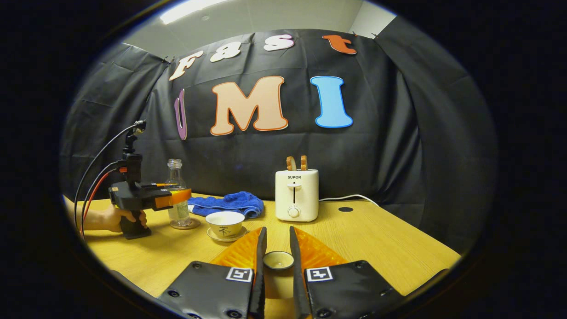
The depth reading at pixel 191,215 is 40.0 centimeters.
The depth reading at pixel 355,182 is 57.8 centimeters.
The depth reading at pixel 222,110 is 64.5 centimeters.
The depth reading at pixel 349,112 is 56.6 centimeters.
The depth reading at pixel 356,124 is 56.1 centimeters.
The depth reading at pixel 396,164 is 51.4 centimeters.
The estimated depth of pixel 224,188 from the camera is 70.9 centimeters.
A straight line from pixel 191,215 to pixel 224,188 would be 31.3 centimeters long.
